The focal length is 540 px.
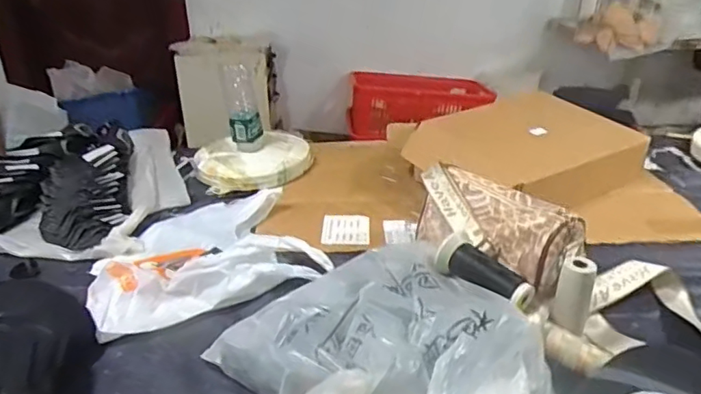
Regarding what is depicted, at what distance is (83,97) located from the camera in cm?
235.8

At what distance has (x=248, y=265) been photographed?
2.402ft

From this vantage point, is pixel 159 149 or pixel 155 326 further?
pixel 159 149

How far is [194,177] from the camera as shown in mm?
1129

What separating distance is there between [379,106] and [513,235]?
1691 mm

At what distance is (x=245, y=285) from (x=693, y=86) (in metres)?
2.509

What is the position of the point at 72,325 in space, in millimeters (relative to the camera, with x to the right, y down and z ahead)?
(-331, 153, 631)

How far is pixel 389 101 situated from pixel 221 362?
189.6cm

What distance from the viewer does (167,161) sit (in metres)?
1.093

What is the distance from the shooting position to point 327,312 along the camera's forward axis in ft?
2.034

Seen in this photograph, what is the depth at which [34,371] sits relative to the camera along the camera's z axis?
51.8 cm

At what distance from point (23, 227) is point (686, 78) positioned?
2.649 meters

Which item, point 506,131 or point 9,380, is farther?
point 506,131

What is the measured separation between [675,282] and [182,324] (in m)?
0.656

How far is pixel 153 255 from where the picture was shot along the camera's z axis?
849mm

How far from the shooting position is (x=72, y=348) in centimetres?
59.4

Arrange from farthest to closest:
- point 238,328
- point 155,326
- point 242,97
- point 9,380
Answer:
point 242,97 > point 155,326 > point 238,328 > point 9,380

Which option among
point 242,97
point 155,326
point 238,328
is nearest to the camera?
point 238,328

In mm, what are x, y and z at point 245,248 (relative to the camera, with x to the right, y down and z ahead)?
(-142, 70, 727)

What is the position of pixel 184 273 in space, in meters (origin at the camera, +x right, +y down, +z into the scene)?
(-0.225, 0.103, 0.723)

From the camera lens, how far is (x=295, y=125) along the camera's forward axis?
2609mm

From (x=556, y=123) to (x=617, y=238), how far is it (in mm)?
293
